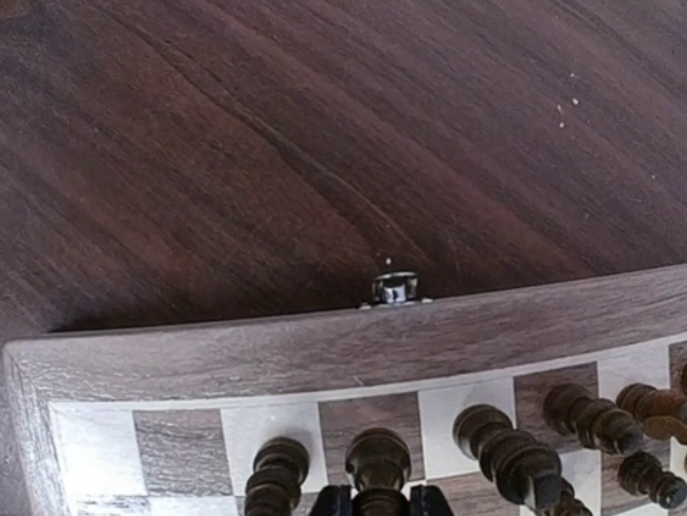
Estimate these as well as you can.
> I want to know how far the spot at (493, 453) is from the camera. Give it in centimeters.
Looks like 11.4 cm.
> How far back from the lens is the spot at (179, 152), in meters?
0.175 m.
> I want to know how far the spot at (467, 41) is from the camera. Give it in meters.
Close to 0.177 m.
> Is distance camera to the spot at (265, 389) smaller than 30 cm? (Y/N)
Y.
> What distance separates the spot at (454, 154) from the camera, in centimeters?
17.4 cm.
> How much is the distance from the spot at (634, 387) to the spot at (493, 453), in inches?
Roughly 2.5 in in a straight line.
